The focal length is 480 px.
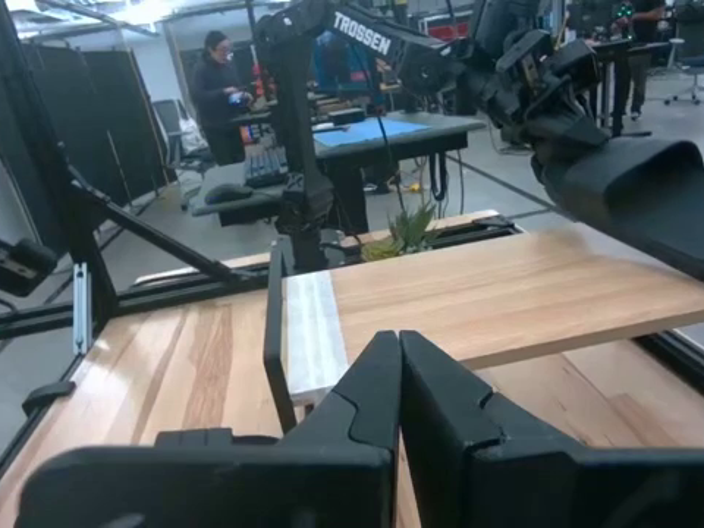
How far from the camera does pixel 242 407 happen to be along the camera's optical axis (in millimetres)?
547

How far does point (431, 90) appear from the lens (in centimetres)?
57.9

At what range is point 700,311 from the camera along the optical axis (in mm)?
330

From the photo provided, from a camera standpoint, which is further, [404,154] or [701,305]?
[404,154]

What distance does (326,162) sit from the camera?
1.228 metres

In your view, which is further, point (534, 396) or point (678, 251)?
point (534, 396)

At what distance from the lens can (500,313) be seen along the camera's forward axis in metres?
0.368

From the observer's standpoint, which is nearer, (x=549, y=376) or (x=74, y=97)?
(x=549, y=376)

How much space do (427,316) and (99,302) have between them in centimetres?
64.6

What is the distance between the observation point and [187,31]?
14.290ft

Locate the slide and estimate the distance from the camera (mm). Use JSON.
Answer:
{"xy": [681, 206], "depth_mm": 405}

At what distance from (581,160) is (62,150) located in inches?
28.40

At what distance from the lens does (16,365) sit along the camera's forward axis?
8.169ft

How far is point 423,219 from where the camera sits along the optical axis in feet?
2.447

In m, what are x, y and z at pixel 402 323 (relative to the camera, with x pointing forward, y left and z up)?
(0.377, -0.040, -0.047)

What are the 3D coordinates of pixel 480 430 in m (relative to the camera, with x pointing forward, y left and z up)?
(0.062, -0.017, -0.022)

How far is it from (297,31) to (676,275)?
1.779ft

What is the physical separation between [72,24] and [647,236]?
5.173 meters
